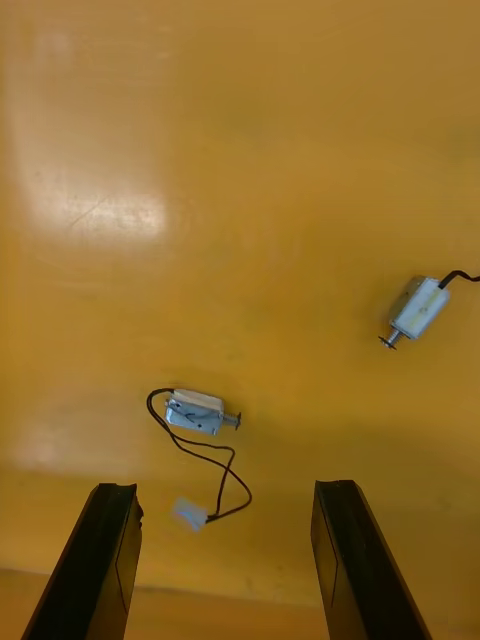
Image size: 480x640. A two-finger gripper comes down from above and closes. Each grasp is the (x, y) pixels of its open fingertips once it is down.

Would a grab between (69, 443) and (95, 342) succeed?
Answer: No

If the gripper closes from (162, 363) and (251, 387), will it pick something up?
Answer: No

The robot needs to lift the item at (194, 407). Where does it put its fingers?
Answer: [[185, 443], [205, 367]]

